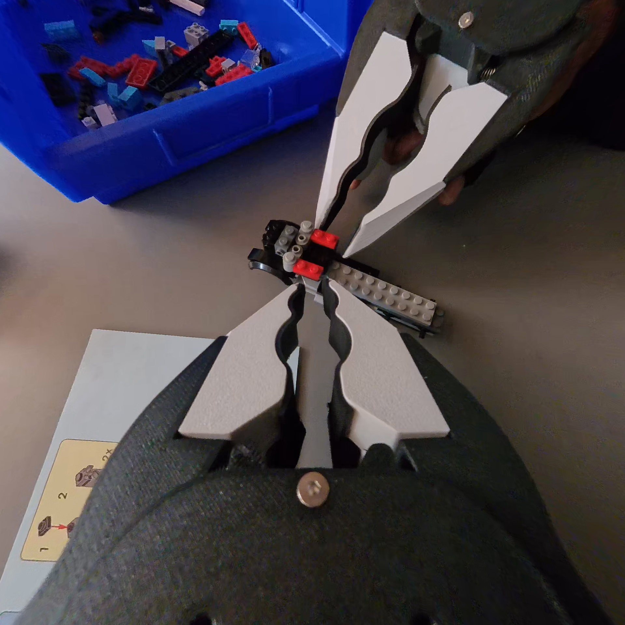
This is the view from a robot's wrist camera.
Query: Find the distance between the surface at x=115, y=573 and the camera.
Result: around 1.6 in
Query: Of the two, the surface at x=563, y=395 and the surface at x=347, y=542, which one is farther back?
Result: the surface at x=563, y=395
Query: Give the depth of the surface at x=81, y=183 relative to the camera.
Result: around 6.0 in
